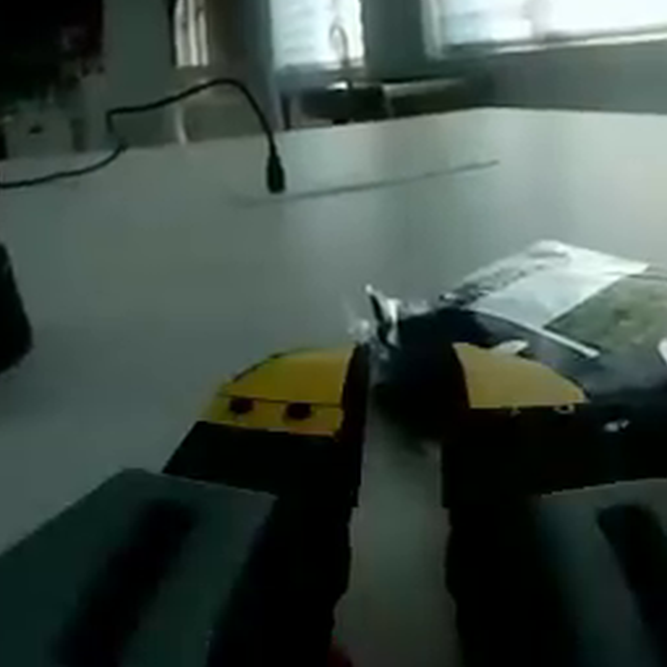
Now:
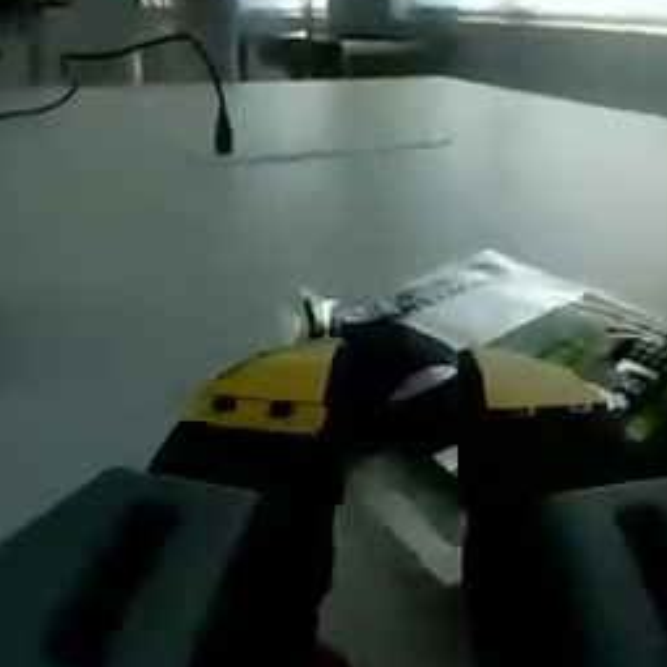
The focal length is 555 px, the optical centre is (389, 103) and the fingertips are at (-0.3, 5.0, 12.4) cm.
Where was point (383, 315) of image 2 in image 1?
[448, 304]
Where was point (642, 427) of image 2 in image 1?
out of view
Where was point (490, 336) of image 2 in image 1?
[558, 311]
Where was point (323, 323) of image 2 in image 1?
[390, 315]
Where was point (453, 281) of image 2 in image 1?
[514, 269]
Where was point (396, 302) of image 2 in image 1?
[461, 292]
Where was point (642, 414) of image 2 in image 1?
out of view
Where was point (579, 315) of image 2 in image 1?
[642, 283]
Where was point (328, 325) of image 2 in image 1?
[395, 318]
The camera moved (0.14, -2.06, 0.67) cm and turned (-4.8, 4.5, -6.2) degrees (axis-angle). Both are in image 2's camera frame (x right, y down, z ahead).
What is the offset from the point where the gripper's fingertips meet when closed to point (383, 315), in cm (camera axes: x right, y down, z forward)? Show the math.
Match in image 1: (448, 304)
Lens distortion: small
With the camera's turn undone = (448, 304) rotated by (4.8, -4.5, 6.2) degrees = (384, 255)
Parallax in y = 255 - 315 = -60 px
Pixels from centre = 255 - 103 = 152 px
Depth = (focal length · move down - pixels from centre · move ahead) / parallax = (555 · (-2.06) - 152 · 0.67) / (-60) = (-1143.3 - 101.84) / (-60) = -1245.14 / (-60) = 20.8 cm
Right of the camera ≈ -0.2 cm
Down from the camera ≈ 8.3 cm
From the fingertips = (right, down, depth) - fingertips = (-0.2, 8.3, 20.8) - (-0.3, 5.0, 12.4) = (0.1, 3.3, 8.4) cm
Between the fingers? no
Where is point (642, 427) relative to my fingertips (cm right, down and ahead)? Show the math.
Match in image 1: out of view, so can't triangulate
Depth by eye ≈ 13.3 cm
Right of the camera ≈ 7.6 cm
Down from the camera ≈ 9.8 cm
From the fingertips = (right, down, depth) - fingertips = (7.6, 9.8, 13.3) - (-0.3, 5.0, 12.4) = (7.9, 4.8, 0.9) cm
Between the fingers? no
